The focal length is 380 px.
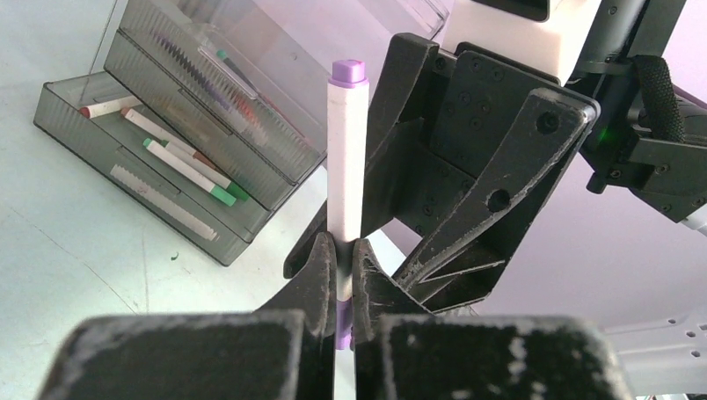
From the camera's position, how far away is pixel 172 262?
15.05 inches

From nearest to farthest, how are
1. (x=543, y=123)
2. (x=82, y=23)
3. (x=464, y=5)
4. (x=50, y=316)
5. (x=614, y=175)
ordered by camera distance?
(x=543, y=123)
(x=464, y=5)
(x=614, y=175)
(x=50, y=316)
(x=82, y=23)

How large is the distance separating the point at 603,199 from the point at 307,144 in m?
0.488

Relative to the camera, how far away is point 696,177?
0.658 ft

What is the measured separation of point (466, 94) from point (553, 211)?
0.541 metres

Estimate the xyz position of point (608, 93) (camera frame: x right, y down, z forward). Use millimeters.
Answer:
(142, -59, 209)

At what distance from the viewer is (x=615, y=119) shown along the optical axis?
8.32 inches

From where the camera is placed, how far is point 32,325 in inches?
10.85

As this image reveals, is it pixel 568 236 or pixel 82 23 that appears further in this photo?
pixel 568 236

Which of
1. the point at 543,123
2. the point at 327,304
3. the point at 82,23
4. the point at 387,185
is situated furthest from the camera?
the point at 82,23

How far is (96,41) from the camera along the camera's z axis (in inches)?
20.02

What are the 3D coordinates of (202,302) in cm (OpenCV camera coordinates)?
(-15.1, 10.3, 37.6)

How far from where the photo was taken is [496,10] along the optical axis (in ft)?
0.506

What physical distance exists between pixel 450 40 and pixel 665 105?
0.119m

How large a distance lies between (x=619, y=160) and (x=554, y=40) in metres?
0.103

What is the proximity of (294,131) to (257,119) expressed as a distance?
4.2cm

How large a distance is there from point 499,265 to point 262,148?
0.971 ft

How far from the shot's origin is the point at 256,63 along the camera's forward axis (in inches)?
20.21

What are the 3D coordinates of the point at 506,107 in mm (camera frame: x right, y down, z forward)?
(63, -38, 155)

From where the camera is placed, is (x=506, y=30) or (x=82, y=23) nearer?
(x=506, y=30)

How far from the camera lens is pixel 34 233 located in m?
0.315

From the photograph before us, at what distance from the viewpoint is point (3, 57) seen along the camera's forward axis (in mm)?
401

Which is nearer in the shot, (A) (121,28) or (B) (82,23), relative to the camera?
(A) (121,28)
